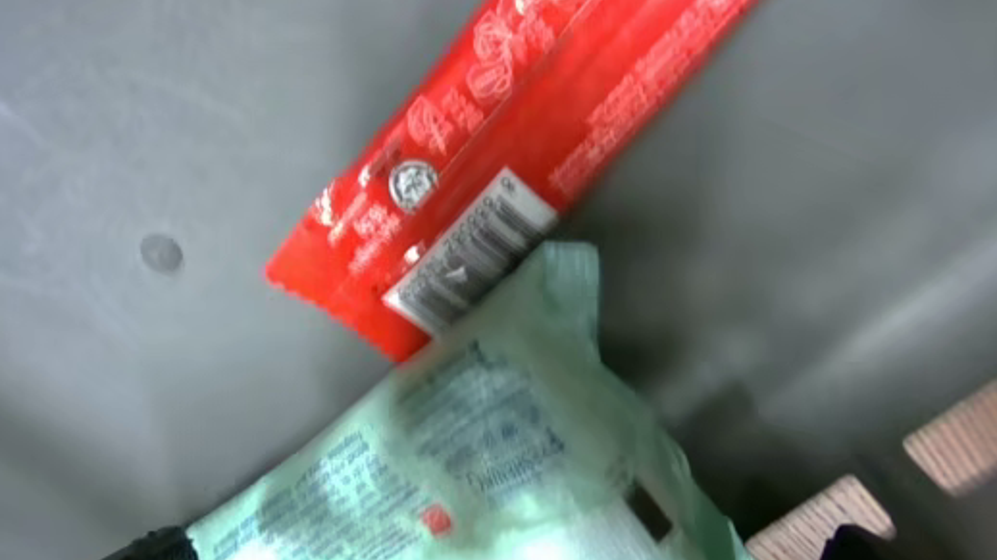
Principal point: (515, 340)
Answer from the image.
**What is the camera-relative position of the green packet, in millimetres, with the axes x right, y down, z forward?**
[-4, 35, 109]

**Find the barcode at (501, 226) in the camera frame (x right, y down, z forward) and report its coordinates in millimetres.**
[-2, -19, 107]

